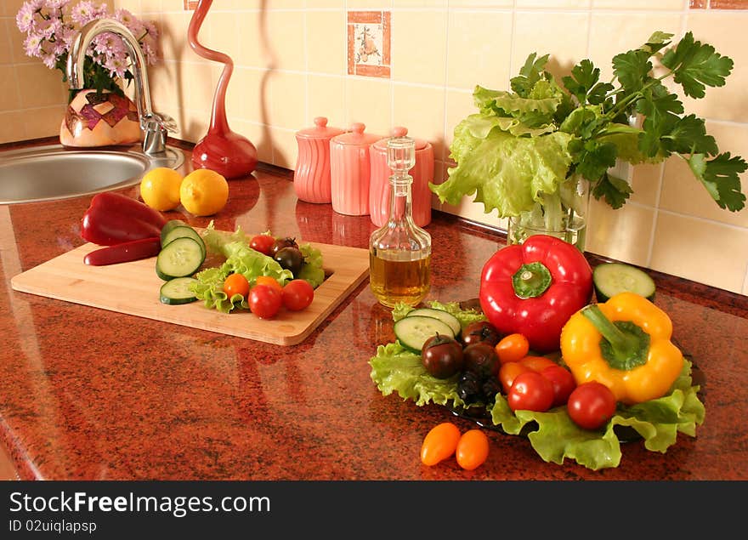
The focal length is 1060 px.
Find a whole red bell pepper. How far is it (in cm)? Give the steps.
Pixel: (535, 289)
Edges: (491, 323), (581, 253)
Apparent span = sqrt((581 - 491)^2 + (323 - 253)^2) = 114 px
Physical span: about 10.9 cm
Distance from the camera = focal length * physical span / apparent span = 1060 * 10.9 / 114 = 101.4 cm
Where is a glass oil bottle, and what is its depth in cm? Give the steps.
Pixel: (399, 238)
Edges: (399, 301), (401, 138)
Apparent span = sqrt((401 - 399)^2 + (301 - 138)^2) = 163 px
Physical span: about 17.1 cm
Distance from the camera = focal length * physical span / apparent span = 1060 * 17.1 / 163 = 111.2 cm
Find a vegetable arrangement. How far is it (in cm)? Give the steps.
Pixel: (555, 384)
Edges: (374, 356), (695, 392)
Apparent span = sqrt((695 - 374)^2 + (392 - 356)^2) = 323 px
Physical span: about 28.2 cm
Distance from the camera = focal length * physical span / apparent span = 1060 * 28.2 / 323 = 92.5 cm
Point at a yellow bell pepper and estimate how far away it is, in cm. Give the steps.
Pixel: (623, 348)
Edges: (566, 323), (679, 372)
Apparent span = sqrt((679 - 566)^2 + (372 - 323)^2) = 123 px
Physical span: about 10.7 cm
Distance from the camera = focal length * physical span / apparent span = 1060 * 10.7 / 123 = 92.2 cm
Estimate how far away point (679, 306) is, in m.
1.14
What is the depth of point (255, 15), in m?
1.66
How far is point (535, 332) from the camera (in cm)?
100.5
